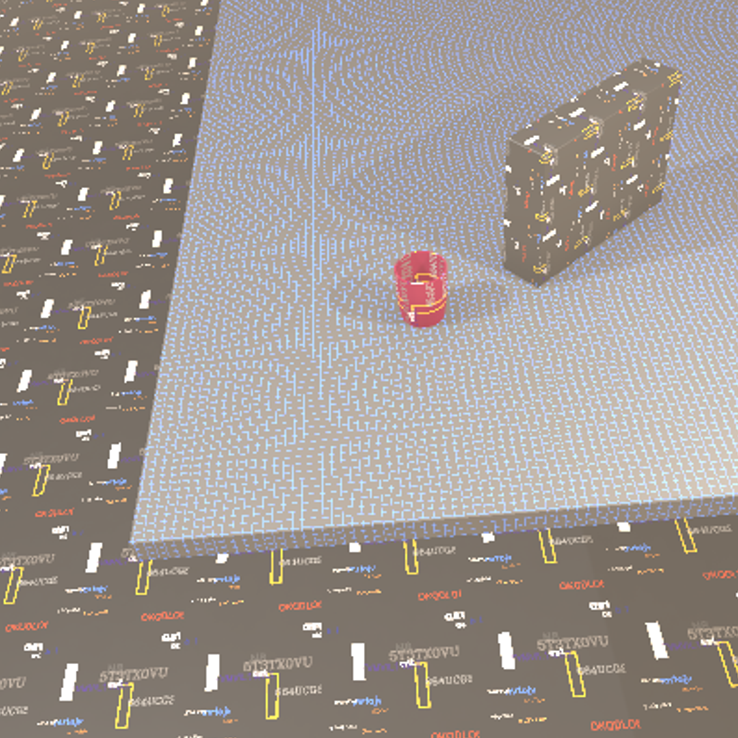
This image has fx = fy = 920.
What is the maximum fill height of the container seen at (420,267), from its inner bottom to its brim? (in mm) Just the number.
59
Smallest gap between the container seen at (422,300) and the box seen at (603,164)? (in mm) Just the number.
85
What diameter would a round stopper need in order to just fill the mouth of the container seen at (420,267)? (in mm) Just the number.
49
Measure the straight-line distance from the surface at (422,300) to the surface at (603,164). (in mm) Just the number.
233
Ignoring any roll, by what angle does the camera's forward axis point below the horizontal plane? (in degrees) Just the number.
45
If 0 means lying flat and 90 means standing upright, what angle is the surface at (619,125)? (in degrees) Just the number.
89
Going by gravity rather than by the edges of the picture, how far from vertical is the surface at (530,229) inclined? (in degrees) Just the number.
0
